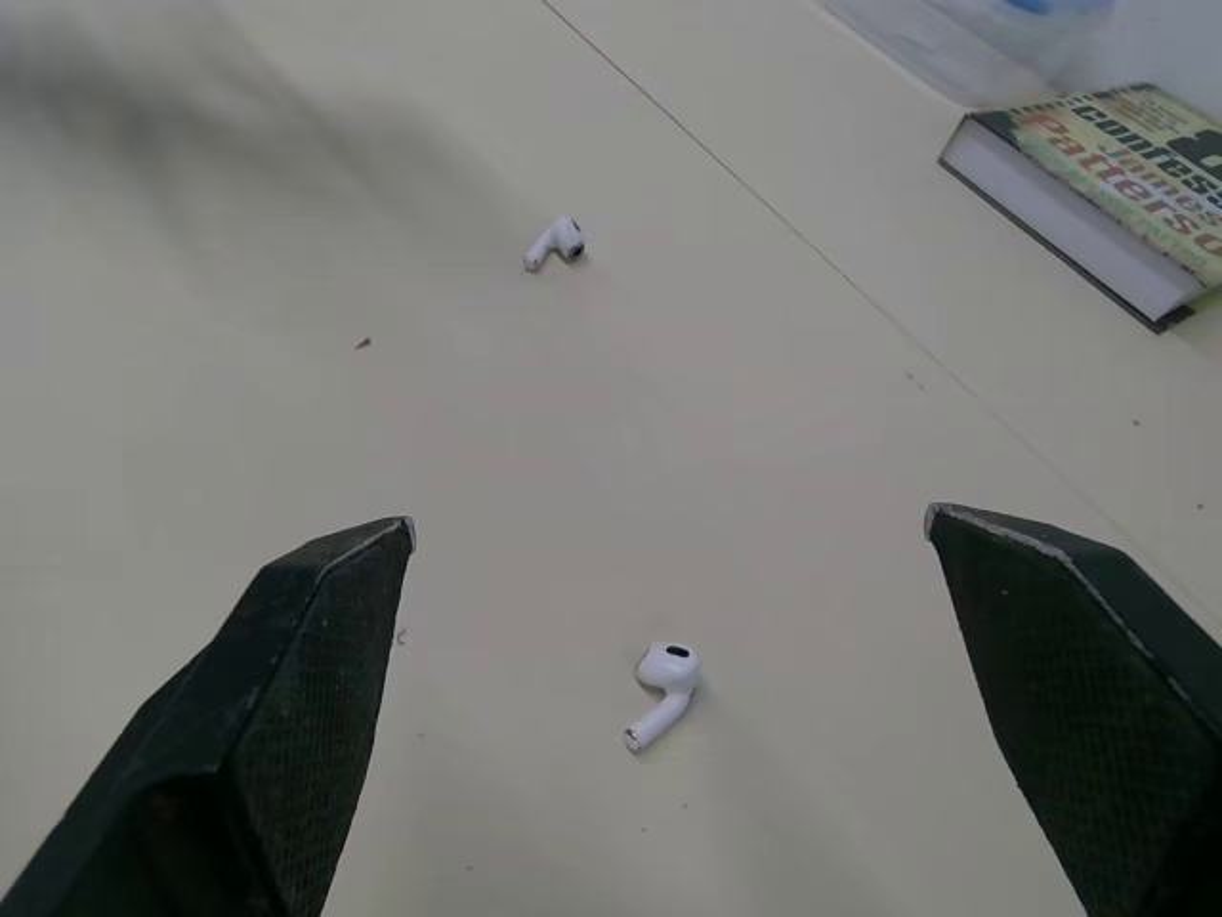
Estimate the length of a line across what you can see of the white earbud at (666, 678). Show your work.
True size ≈ 2.6 cm
Endpoints: (656, 738), (673, 644)
Size in the image = √((673 − 656)² + (738 − 644)²) = 96 px
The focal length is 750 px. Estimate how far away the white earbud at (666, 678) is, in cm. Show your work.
Depth = focal length × true size / size in the image = 750 × 2.6 / 96 = 20.3 cm
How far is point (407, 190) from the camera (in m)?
0.315
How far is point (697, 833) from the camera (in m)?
0.182
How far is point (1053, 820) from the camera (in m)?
0.075
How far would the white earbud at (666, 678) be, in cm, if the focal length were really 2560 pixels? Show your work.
Depth = focal length × true size / size in the image = 2560 × 2.6 / 96 = 69.3 cm
